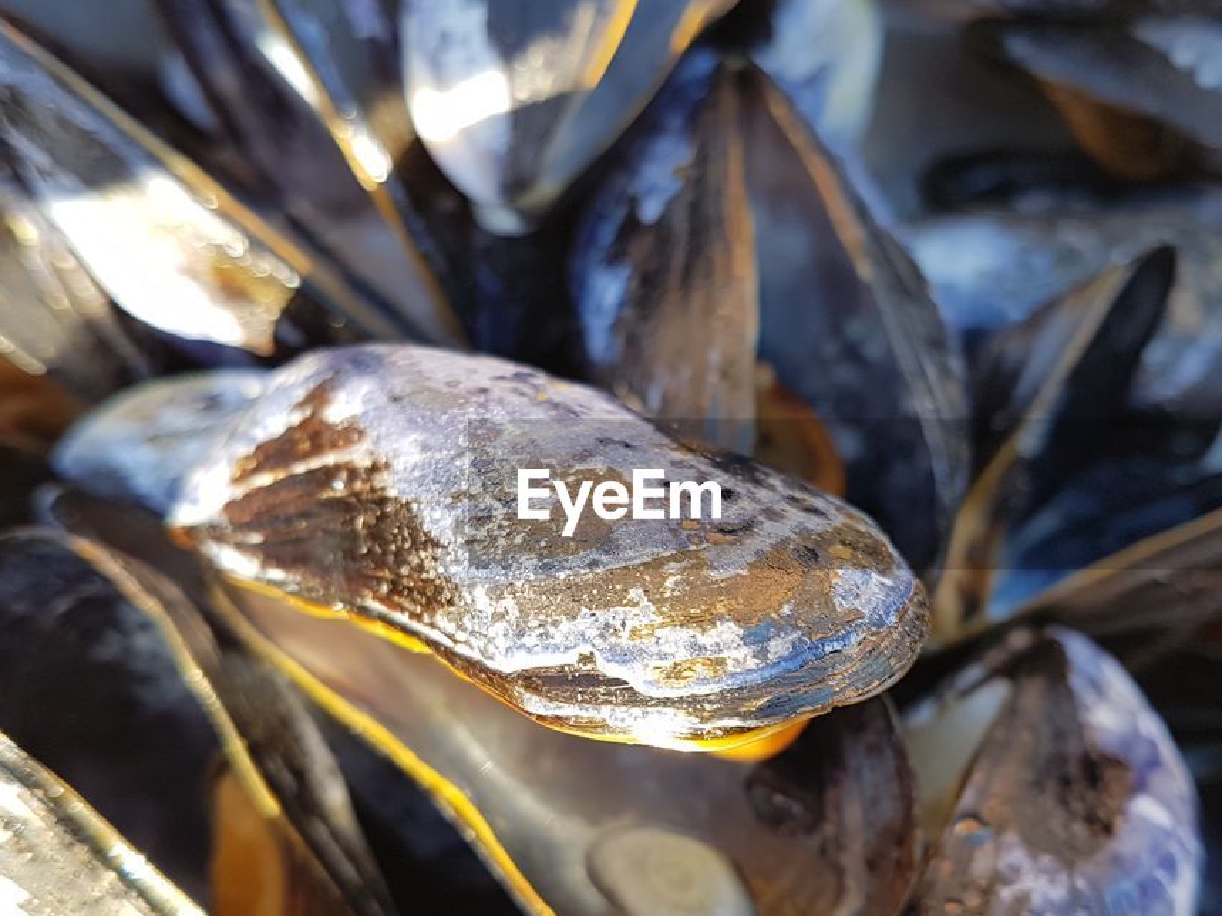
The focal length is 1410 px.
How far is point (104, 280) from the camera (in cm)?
14.3
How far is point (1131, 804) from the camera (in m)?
0.13
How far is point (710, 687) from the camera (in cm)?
10.3
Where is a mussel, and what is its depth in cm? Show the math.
Pixel: (528, 586)
Opposite edges: (218, 450), (911, 657)
Apparent size = sqrt((911 - 218)**2 + (657 - 450)**2) = 723 px
Actual size ~ 5.6 cm
Depth = focal length * actual size / apparent size = 1410 * 5.6 / 723 = 10.9 cm
